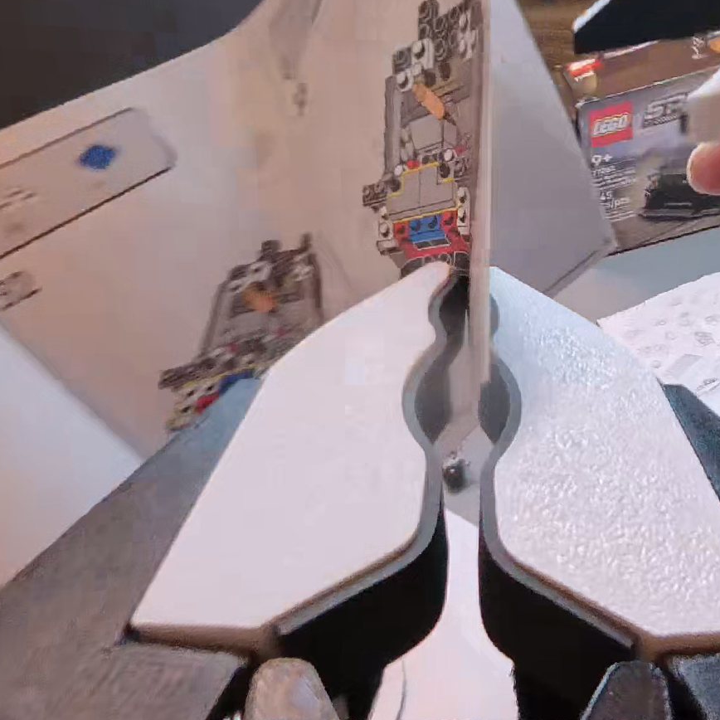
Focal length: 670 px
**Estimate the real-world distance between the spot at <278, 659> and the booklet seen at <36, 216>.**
About 130 millimeters.

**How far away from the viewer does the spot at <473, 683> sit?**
About 313 millimeters.

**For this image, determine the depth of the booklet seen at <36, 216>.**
About 163 millimeters.

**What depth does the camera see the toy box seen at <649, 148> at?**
About 436 millimeters.

